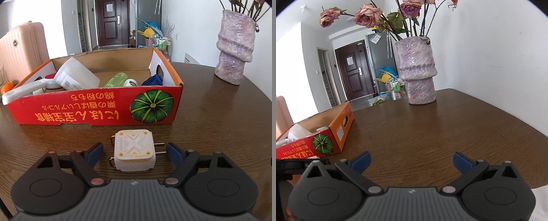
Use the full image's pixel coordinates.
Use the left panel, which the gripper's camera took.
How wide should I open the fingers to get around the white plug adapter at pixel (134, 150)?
about 1.7 in
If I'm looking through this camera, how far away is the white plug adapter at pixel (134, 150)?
about 5.0 in
